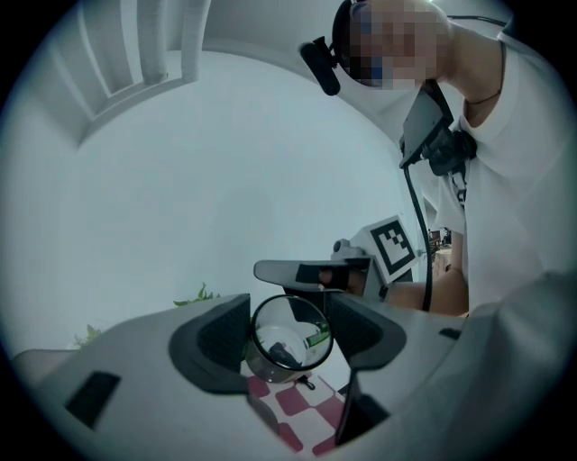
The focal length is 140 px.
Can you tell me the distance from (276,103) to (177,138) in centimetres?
57.0

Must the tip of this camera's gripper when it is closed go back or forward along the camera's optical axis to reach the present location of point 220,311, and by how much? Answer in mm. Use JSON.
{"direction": "back", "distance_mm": 50}

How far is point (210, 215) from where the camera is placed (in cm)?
41.6

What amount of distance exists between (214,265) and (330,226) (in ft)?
1.713

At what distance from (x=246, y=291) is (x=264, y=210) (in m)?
0.301

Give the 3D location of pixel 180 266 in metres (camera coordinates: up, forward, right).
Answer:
(-0.116, 0.349, -0.338)

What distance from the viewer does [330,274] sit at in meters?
0.147

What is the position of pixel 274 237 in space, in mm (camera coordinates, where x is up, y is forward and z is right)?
(-28, 508, -57)

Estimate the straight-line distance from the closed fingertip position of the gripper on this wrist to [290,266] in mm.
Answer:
43

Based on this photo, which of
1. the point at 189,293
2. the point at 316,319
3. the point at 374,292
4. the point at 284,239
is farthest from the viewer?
the point at 284,239

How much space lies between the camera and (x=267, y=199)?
51.8 cm

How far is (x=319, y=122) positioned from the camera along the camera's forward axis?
29.80 inches

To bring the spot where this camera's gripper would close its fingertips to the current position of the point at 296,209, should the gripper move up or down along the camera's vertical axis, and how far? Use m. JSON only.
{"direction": "up", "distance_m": 0.140}

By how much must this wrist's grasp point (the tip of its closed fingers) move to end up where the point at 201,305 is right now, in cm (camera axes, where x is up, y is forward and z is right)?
(1.2, -4.9, -5.6)

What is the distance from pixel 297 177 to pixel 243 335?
0.613 m

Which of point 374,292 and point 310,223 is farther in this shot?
point 310,223

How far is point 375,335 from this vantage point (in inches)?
1.76

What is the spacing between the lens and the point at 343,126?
89.1 cm

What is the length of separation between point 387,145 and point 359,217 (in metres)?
1.396

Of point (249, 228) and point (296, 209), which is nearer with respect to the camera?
point (249, 228)

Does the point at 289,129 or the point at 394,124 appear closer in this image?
the point at 289,129

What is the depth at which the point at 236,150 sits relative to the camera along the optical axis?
48.7 centimetres

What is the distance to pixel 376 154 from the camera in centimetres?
107.4

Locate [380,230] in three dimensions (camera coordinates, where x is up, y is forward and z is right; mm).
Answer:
(0, 144, 107)

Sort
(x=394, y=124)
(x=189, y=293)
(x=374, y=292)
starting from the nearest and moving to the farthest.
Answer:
1. (x=374, y=292)
2. (x=189, y=293)
3. (x=394, y=124)

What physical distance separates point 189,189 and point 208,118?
35.5 centimetres

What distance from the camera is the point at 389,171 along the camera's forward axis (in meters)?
1.149
